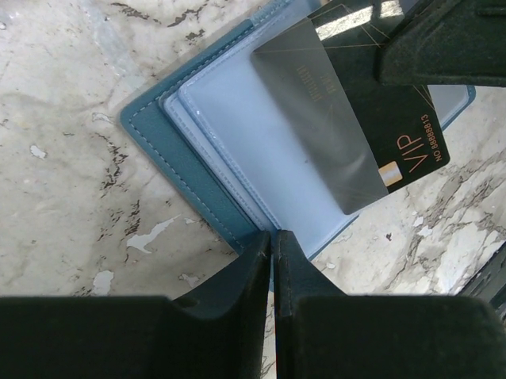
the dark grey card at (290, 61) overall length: 3.2 inches.
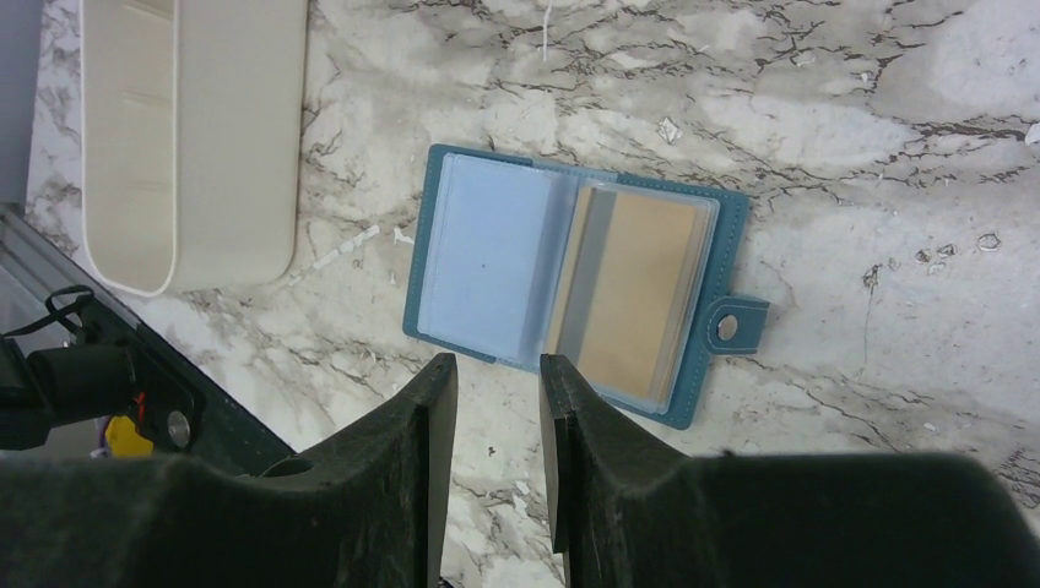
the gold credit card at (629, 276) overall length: 3.4 inches.
